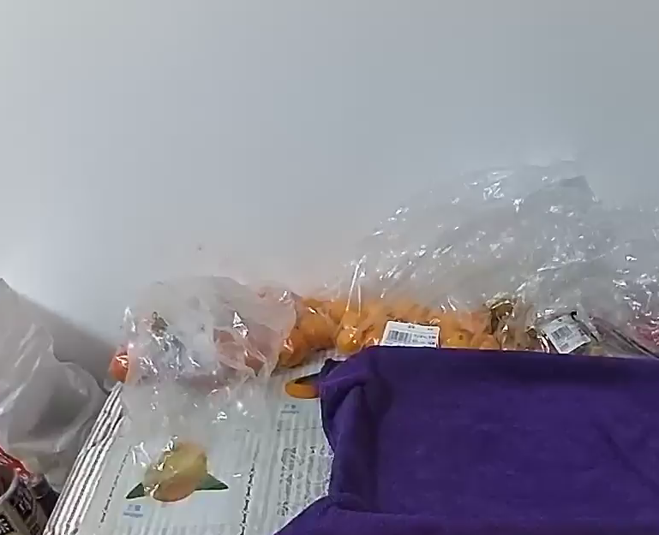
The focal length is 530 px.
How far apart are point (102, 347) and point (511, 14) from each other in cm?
65.0

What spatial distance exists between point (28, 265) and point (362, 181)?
463 millimetres

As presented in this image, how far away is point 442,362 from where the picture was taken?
474 mm

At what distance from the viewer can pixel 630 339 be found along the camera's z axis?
0.477 meters

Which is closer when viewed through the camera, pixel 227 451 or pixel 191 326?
pixel 227 451

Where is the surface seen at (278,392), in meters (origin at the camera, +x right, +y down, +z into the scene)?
(-0.051, 0.118, 0.501)

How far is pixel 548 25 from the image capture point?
20.23 inches

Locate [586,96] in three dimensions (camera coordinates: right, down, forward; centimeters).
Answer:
(27.5, -21.4, 53.6)

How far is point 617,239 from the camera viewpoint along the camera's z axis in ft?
1.643

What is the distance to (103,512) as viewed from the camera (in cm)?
37.2

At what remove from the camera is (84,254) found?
0.642 m

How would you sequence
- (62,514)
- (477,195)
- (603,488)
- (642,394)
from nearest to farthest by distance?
(603,488) < (62,514) < (642,394) < (477,195)

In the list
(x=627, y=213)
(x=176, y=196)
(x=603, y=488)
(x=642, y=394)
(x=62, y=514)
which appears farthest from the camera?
(x=176, y=196)

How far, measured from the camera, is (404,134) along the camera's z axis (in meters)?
0.572

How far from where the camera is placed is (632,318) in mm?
491

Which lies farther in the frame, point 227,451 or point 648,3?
point 648,3

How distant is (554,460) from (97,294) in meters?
0.584

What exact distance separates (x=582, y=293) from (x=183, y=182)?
0.464 meters

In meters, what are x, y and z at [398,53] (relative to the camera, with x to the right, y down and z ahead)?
(0.061, -0.238, 0.542)

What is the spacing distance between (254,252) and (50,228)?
0.288m

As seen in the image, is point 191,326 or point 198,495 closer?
point 198,495

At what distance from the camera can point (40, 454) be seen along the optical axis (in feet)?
1.745

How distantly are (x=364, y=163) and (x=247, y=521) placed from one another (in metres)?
0.392
